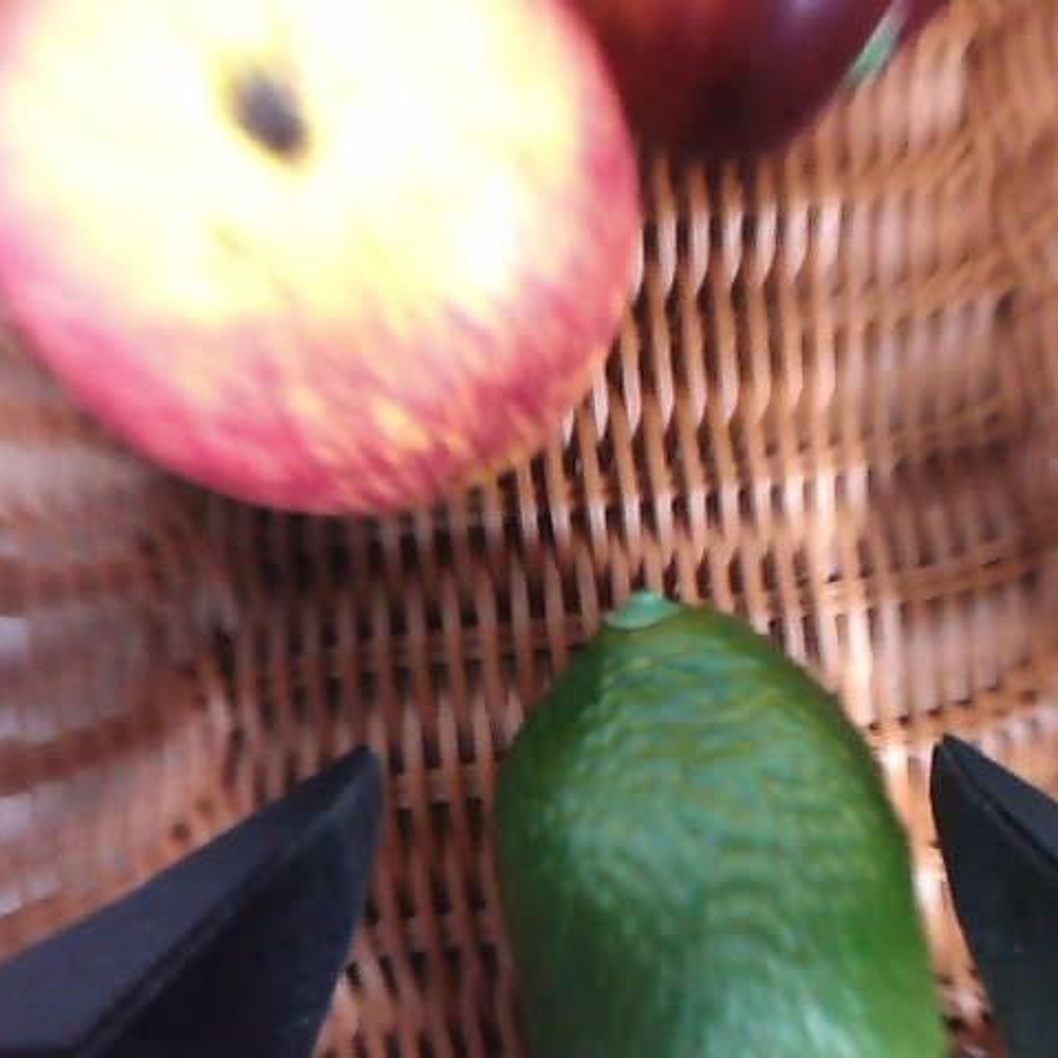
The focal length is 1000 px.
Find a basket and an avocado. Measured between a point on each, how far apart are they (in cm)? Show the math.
Basket: at (865, 508), depth: about 16.5 cm
Avocado: at (699, 862), depth: about 10.9 cm
Difference across the image: about 5.0 cm
Depth difference = 16.5 - 10.9 = 5.6 cm
Total distance = sqrt(difference across the image^2 + depth difference^2) = sqrt(5.0^2 + 5.6^2) = 7.5 cm
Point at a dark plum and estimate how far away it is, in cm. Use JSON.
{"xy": [732, 54], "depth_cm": 12.1}
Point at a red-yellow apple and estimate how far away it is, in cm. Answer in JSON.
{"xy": [294, 245], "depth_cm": 9.5}
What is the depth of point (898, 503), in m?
0.165
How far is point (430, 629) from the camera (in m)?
0.162
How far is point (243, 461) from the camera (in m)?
0.106
